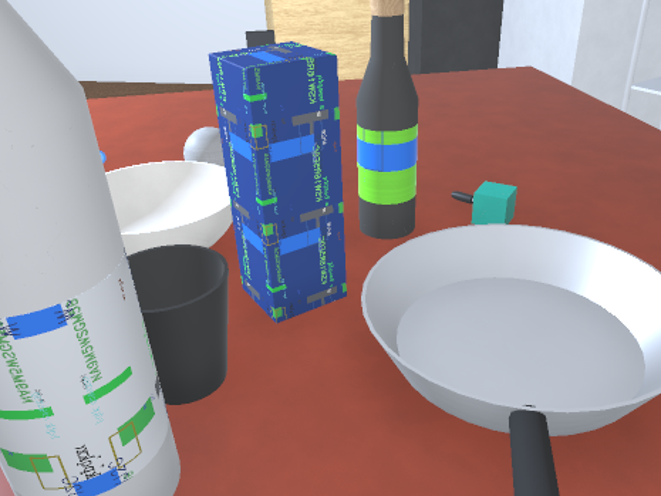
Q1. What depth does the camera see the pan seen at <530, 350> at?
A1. 44.8 centimetres.

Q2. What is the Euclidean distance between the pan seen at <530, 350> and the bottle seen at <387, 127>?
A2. My estimate is 24.5 centimetres.

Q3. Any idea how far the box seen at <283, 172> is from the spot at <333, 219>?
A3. 6.5 centimetres or so.

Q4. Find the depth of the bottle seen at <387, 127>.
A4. It's 56.5 centimetres away.

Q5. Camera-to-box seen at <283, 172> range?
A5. It's about 44.7 centimetres away.

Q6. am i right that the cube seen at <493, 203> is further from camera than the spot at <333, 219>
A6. yes

